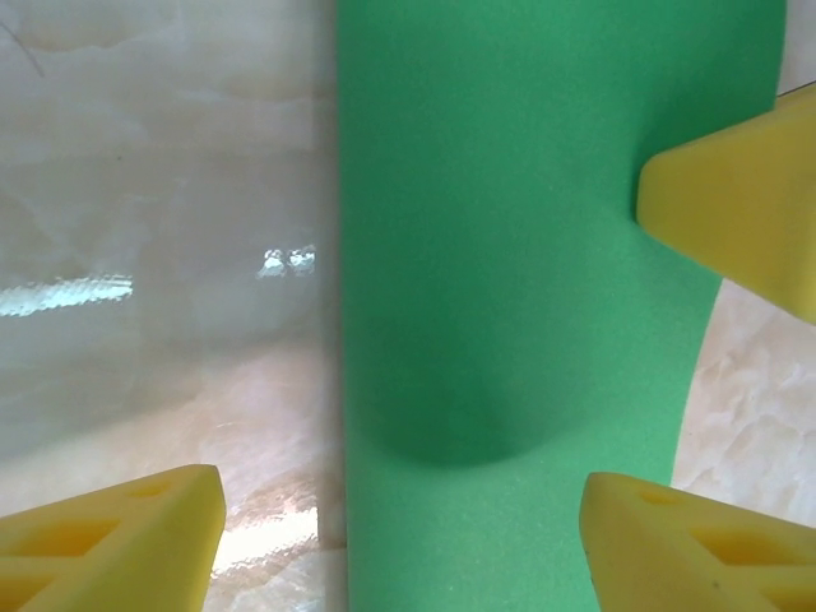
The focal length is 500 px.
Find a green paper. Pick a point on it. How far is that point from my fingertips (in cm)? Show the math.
Where the fingertips would meet: at (404, 493), depth ≈ 9.4 cm
Green paper: at (510, 255), depth ≈ 11.2 cm
Forward = object depth - fingertip depth = 11.2 - 9.4 = 1.8 cm
Right of the fingertips ≈ 2.4 cm
Down from the fingertips ≈ -4.6 cm
Straight-line distance = sqrt(forward^2 + right^2 + down^2) = sqrt(1.8^2 + 2.4^2 + (-4.6)^2) = 5.5 cm
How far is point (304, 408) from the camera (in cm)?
12.2
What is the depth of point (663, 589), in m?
0.067
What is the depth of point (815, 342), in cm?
19.4
